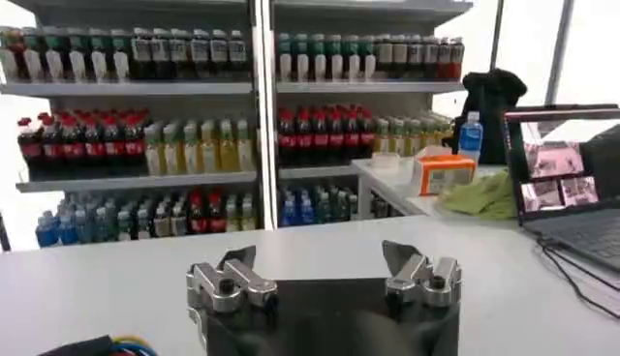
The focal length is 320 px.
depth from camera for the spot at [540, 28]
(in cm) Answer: About 211.5 centimetres
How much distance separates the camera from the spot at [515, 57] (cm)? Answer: About 213.5 centimetres
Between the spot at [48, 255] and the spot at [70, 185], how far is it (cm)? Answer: About 84.0 centimetres
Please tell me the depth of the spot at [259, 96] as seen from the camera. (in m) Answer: About 1.165 metres
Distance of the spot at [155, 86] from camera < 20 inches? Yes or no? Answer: No
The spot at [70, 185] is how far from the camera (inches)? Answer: About 47.8 inches
